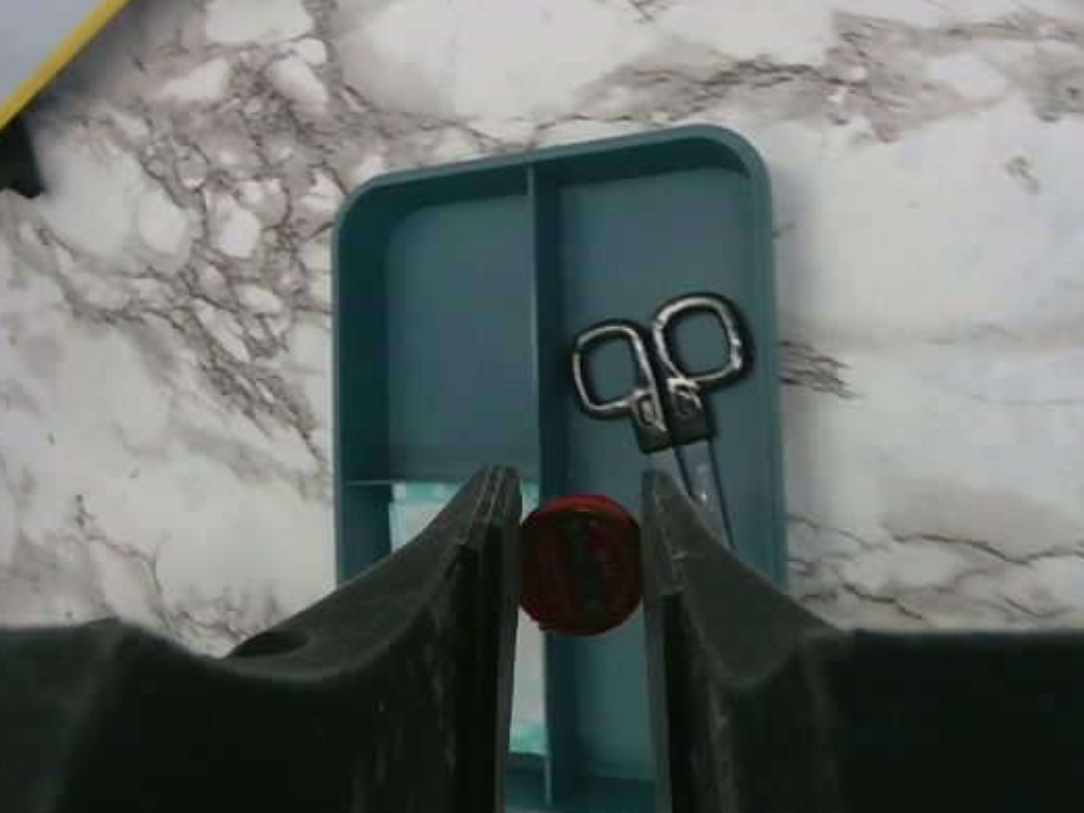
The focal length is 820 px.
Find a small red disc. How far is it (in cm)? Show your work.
Pixel: (579, 566)
Edge pixels: (579, 493), (583, 637)
Apparent size = √((583 - 579)² + (637 - 493)²) = 144 px
True size ≈ 2.7 cm
Distance from the camera = focal length × true size / apparent size = 820 × 2.7 / 144 = 15.4 cm
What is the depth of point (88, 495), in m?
0.367
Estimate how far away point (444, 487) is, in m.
0.297
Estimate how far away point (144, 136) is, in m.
0.365
